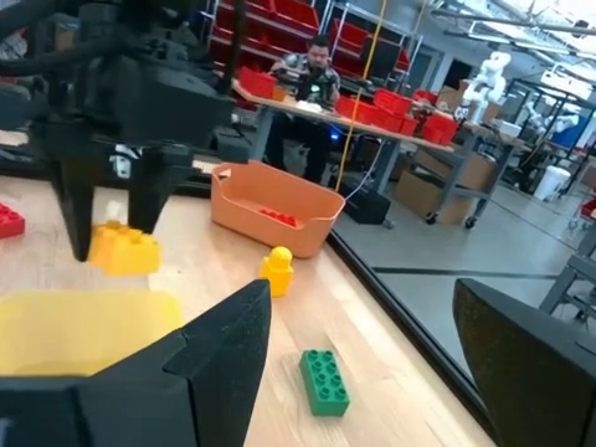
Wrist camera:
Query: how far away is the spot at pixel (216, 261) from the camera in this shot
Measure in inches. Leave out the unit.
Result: 21.1
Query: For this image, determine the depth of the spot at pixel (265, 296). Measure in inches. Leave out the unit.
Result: 3.8
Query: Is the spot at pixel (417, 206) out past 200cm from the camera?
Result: Yep
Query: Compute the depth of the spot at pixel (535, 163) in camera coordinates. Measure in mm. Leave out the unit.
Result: 5020
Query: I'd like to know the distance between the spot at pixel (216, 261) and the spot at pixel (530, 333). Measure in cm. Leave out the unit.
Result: 49.0
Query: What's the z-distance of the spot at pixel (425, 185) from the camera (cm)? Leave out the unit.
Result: 365.5
